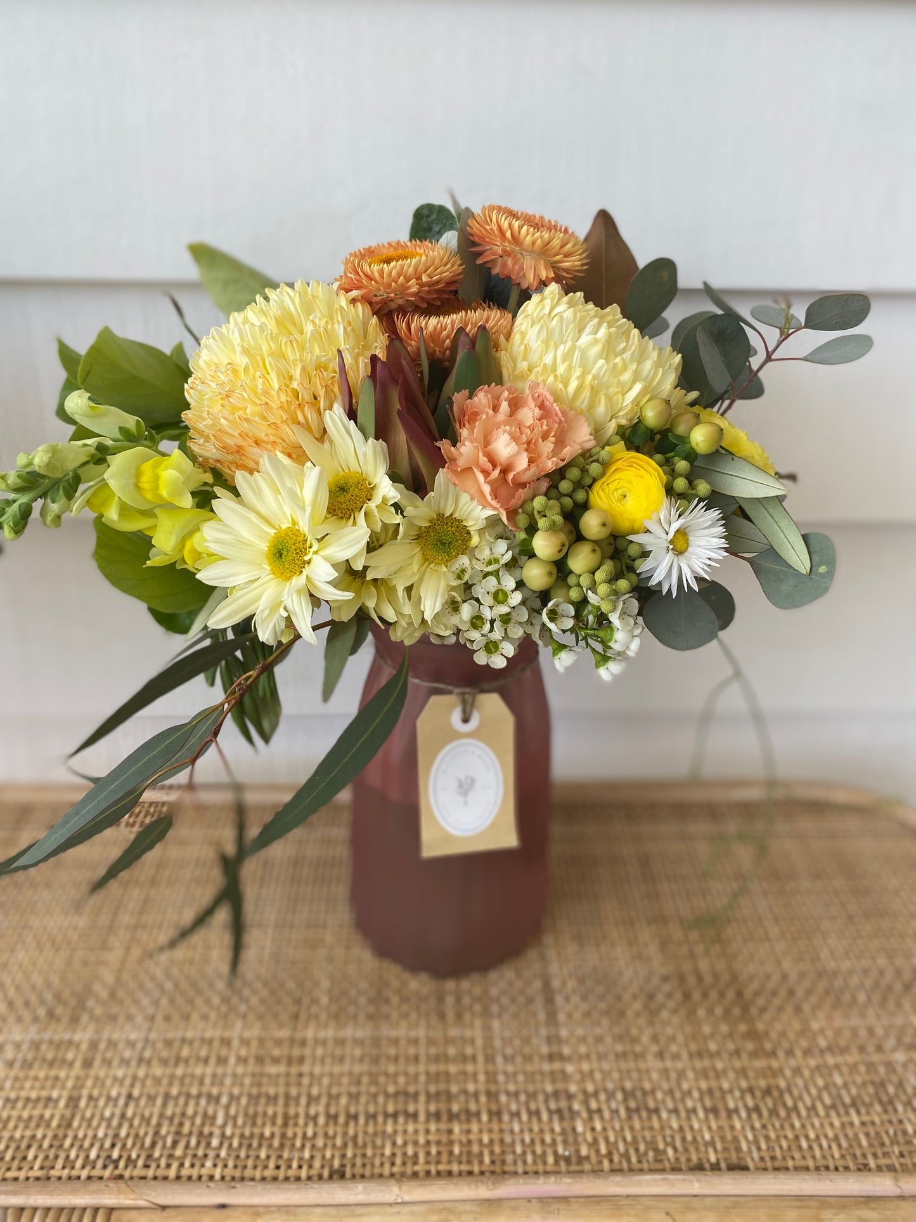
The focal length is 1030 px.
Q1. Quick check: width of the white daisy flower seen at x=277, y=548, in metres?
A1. 0.072 m

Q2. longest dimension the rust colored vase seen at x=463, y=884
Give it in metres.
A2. Approximately 0.176 m.

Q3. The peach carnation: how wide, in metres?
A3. 0.055 m, roughly.

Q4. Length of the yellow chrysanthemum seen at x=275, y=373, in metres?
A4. It's 0.090 m long.

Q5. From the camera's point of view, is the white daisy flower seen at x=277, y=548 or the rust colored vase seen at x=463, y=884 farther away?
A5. My answer is the rust colored vase.

